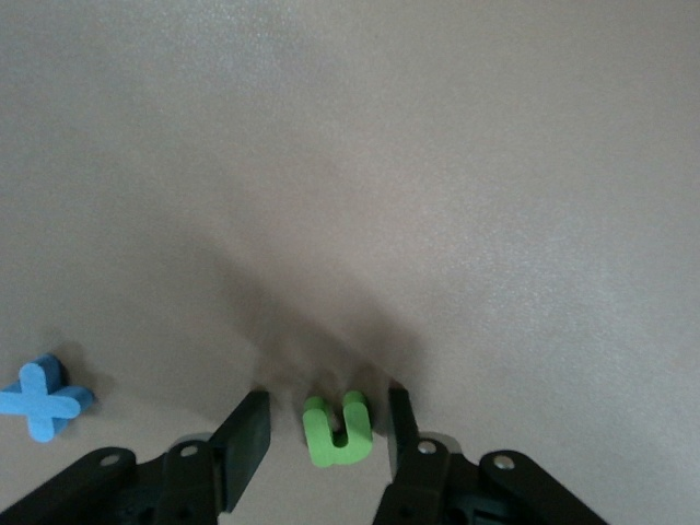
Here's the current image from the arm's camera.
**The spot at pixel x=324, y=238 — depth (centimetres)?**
13.9 centimetres

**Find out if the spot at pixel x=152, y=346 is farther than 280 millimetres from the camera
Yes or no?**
no

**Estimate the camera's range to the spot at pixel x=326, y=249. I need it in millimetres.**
140 millimetres

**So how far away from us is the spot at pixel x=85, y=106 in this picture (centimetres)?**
12.8 centimetres

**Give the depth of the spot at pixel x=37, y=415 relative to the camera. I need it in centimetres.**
14.4 centimetres

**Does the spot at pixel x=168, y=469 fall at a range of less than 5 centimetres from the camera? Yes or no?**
no

